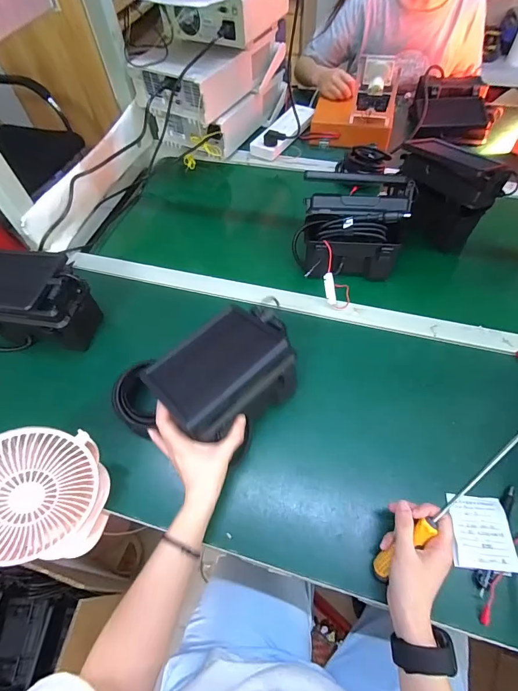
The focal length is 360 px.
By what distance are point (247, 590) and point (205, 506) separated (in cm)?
26.5

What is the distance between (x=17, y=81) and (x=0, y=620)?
5.908 feet

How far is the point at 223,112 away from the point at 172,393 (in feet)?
2.394

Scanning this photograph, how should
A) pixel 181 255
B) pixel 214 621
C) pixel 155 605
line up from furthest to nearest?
pixel 181 255 → pixel 214 621 → pixel 155 605

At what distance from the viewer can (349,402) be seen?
0.565 metres

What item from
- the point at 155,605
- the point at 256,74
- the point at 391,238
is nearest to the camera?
the point at 155,605

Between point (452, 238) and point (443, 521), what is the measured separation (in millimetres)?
541

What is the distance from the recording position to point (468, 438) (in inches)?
20.32

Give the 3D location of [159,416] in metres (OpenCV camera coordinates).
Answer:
(-0.125, 0.090, 0.451)

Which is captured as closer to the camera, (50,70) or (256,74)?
(256,74)

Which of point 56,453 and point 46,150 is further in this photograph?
point 46,150

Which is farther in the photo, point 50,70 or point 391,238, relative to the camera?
point 50,70

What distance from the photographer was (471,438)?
515 millimetres

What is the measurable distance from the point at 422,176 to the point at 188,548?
2.420 feet

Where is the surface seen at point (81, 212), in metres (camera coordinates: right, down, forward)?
(-0.392, -0.292, 0.786)

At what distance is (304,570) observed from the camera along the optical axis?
1.491ft

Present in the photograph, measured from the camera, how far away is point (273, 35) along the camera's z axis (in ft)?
2.841

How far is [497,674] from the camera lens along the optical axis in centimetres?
69.3

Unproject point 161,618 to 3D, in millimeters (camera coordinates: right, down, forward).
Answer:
(-105, 293, 383)

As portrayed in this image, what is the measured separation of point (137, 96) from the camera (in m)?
0.858

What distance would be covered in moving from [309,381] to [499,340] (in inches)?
13.10

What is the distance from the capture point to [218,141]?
88.2 centimetres

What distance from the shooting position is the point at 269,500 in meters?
0.498
